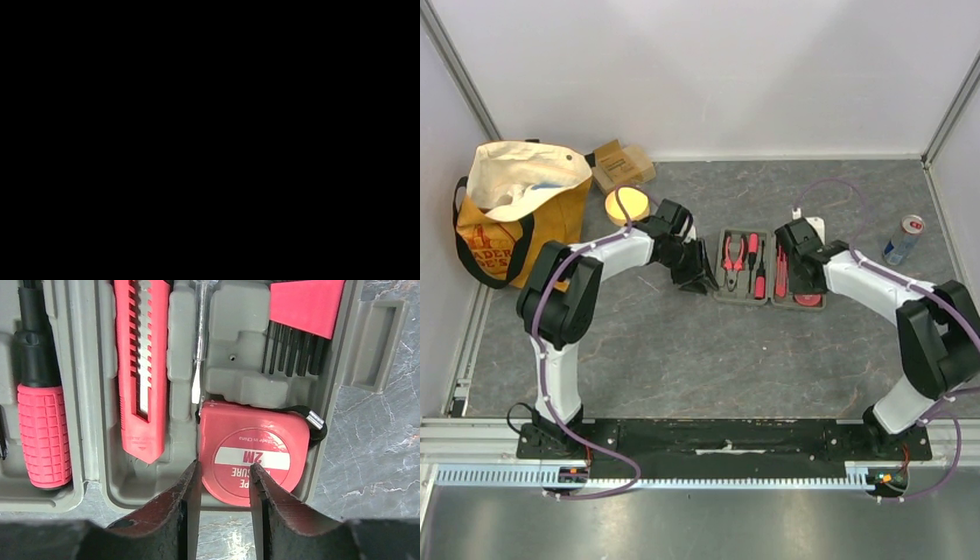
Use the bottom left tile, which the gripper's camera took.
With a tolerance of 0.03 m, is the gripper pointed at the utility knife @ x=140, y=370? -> no
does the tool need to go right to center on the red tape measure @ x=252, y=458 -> yes
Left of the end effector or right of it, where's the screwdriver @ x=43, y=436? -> left
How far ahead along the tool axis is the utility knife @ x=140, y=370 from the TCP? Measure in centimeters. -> 3.3 cm
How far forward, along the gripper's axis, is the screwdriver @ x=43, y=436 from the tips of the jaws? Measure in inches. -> 0.2 in
